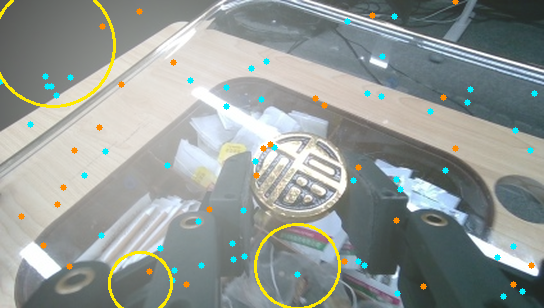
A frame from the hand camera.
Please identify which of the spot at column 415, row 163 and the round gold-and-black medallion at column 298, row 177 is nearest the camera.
round gold-and-black medallion at column 298, row 177
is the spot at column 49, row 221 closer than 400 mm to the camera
Yes.
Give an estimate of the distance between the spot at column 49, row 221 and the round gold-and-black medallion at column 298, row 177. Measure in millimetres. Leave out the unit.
298
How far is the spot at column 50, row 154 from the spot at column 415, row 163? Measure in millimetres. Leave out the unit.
395
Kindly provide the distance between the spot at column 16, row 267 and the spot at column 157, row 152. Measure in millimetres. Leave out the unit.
163
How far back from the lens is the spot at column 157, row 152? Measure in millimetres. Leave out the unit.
247
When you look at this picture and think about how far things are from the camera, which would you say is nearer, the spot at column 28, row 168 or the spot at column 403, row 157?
spot at column 403, row 157
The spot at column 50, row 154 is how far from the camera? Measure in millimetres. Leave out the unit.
328
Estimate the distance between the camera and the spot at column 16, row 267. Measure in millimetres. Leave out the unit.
248
